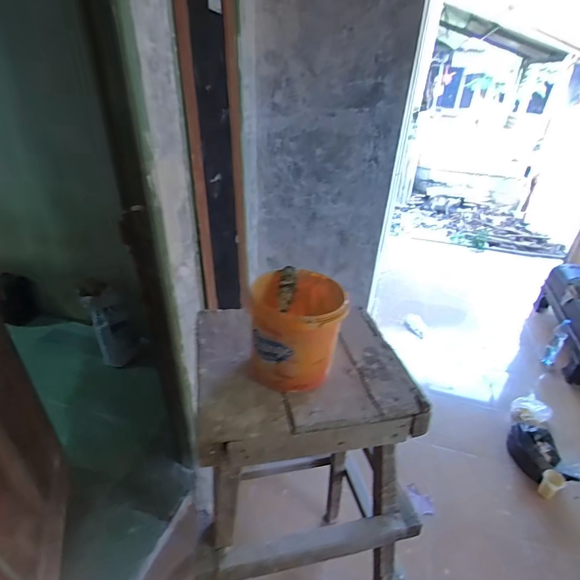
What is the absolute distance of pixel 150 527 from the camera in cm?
138.7

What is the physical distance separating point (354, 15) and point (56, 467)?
1981 millimetres

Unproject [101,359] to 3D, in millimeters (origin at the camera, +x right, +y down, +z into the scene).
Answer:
(-1130, 427, 2210)

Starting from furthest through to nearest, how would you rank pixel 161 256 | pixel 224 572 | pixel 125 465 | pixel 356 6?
1. pixel 125 465
2. pixel 356 6
3. pixel 161 256
4. pixel 224 572

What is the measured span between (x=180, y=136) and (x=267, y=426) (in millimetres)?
933

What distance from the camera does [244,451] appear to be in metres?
0.558

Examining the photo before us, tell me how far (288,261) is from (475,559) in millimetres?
1561

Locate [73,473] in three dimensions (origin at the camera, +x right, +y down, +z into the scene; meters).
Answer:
(-0.860, 0.733, 1.417)

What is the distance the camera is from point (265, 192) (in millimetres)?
1722

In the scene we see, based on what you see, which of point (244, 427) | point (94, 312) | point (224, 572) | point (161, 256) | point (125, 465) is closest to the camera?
point (244, 427)

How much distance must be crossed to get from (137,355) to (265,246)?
1.007m

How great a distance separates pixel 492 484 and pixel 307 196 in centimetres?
152.1

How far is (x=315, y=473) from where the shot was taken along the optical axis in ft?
4.891

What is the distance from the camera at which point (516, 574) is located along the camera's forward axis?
4.469 ft

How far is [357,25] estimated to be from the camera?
1.356m

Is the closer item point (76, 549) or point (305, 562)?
point (305, 562)

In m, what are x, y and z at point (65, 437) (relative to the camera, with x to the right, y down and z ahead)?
(-1.094, 0.728, 1.759)

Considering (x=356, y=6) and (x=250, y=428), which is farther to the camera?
(x=356, y=6)

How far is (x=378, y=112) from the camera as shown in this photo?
1.453m

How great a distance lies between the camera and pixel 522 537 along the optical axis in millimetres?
1408

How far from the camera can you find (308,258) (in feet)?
5.980

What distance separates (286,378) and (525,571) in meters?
1.562

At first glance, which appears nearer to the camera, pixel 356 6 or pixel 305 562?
pixel 305 562
